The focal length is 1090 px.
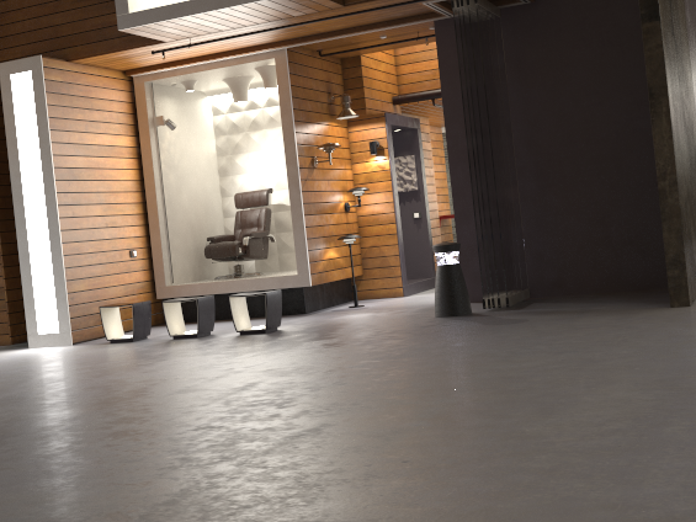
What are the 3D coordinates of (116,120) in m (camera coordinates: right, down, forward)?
(-2.70, -1.64, 12.53)

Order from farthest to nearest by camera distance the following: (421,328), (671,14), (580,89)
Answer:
1. (580,89)
2. (671,14)
3. (421,328)

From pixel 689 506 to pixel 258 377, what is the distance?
4242 mm

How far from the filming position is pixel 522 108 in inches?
450

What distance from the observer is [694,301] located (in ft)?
31.1

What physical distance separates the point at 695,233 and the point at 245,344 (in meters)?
4.28

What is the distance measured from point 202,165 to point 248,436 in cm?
929

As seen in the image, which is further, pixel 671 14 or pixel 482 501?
pixel 671 14

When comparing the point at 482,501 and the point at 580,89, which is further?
the point at 580,89

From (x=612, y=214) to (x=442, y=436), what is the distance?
276 inches

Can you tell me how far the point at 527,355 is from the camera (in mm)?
7005

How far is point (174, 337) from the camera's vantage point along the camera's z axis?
10.9 m

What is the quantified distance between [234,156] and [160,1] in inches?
144

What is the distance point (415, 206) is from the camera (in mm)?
14892

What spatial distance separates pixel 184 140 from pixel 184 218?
39.4 inches

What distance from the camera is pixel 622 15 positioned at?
11013mm

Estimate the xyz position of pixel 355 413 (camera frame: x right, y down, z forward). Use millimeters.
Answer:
(34, 754, 5440)

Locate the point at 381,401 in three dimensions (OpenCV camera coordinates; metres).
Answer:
(0.17, 0.73, 5.71)

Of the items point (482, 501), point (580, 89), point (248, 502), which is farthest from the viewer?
point (580, 89)

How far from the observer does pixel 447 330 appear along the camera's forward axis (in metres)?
9.05

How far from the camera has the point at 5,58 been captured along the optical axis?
12.0 m

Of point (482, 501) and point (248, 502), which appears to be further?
point (248, 502)

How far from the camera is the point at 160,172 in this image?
12998 mm
